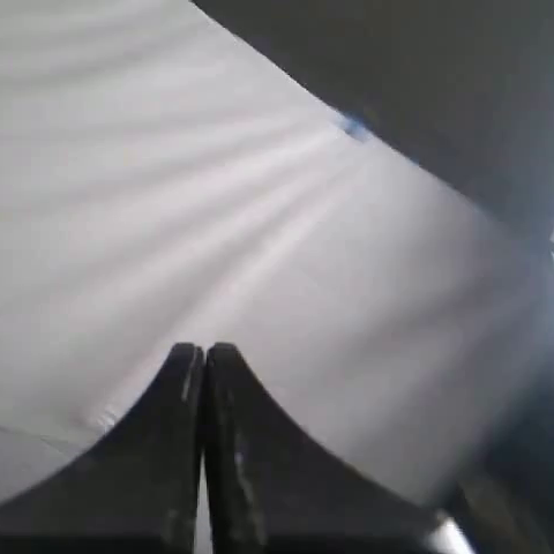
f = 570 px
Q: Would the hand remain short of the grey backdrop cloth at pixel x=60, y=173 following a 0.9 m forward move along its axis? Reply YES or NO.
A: NO
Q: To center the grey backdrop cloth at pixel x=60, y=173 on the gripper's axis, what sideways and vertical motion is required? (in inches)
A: left: 4.9 in; down: 1.7 in
